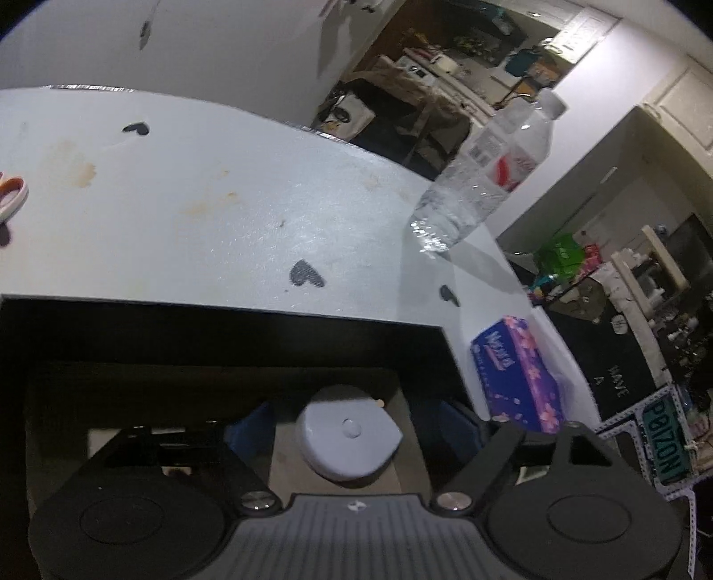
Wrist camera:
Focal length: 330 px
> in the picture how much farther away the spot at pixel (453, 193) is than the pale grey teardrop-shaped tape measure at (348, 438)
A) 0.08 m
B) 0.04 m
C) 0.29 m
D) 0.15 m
D)
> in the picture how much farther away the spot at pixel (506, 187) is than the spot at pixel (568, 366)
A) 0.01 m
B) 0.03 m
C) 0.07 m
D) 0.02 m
C)
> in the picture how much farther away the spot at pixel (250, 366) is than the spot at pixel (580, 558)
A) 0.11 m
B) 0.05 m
A)
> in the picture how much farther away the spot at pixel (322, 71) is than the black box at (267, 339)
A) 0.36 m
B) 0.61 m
B)
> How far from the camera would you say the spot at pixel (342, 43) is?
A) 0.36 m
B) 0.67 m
B)
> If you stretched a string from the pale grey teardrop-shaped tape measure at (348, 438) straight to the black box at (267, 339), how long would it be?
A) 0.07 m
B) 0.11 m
A)
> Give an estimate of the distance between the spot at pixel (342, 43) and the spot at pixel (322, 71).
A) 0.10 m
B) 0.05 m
A)
